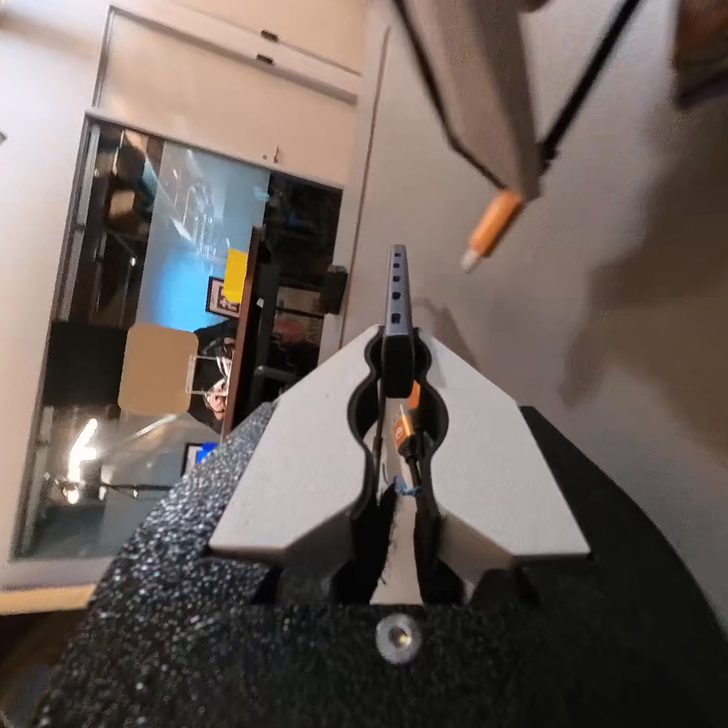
In this picture, how far from the camera is the spot at pixel (219,63)? Answer: Roughly 379.1 cm from the viewpoint.
depth from camera for the spot at pixel (382,511) Answer: I'd say 24.0 cm.
Based on this photo, what's the distance between the spot at pixel (382,511) and the spot at pixel (411,581)? Answer: About 5.2 cm apart.
In this picture, how far from the camera is the spot at pixel (652,233)? Answer: Its depth is about 9.2 cm.
Give me the depth of the spot at pixel (189,277). Answer: Looks like 374.4 cm.
Work out which of the spot at pixel (170,279) and the spot at pixel (411,581) is closer to the camera. Answer: The spot at pixel (411,581) is closest.
Guess how far the spot at pixel (505,439) is from the lens. Answer: That's 8.3 cm.
